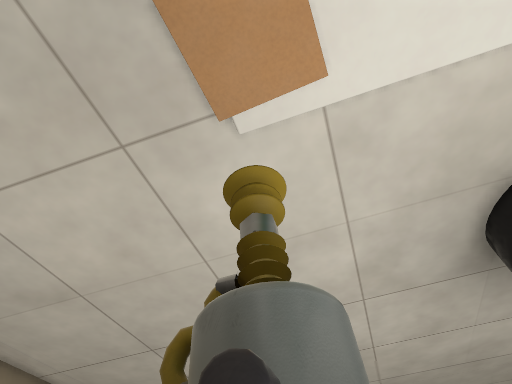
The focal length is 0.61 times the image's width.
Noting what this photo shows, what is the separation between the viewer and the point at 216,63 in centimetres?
39.7

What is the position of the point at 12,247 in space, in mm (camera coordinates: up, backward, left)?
(-103, -594, 454)

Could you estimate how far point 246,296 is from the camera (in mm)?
68

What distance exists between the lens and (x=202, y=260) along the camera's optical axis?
2.166 ft

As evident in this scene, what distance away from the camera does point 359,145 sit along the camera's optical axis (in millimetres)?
506

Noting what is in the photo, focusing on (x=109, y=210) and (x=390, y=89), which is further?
(x=109, y=210)

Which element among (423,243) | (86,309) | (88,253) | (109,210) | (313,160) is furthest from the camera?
(86,309)

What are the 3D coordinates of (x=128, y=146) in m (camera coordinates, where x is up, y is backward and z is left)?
(0.068, -0.476, 0.190)

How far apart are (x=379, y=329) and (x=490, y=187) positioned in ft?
1.743

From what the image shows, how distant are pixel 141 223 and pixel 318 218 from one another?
1.076ft

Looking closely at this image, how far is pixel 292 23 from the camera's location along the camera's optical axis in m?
0.375

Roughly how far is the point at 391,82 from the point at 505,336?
1.046 m

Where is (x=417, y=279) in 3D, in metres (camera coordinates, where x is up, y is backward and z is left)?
(-0.211, -0.768, -0.389)

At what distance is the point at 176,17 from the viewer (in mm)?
362

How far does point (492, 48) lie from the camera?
0.415 m

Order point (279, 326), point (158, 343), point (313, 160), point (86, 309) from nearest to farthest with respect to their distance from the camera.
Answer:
point (279, 326), point (313, 160), point (86, 309), point (158, 343)

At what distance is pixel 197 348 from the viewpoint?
69mm

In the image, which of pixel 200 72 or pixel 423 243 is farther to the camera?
pixel 423 243

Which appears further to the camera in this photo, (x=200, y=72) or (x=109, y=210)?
(x=109, y=210)

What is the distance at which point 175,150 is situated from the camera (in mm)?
486

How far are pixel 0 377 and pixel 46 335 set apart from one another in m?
0.214

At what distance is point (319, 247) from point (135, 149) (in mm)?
404

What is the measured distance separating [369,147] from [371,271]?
347 millimetres
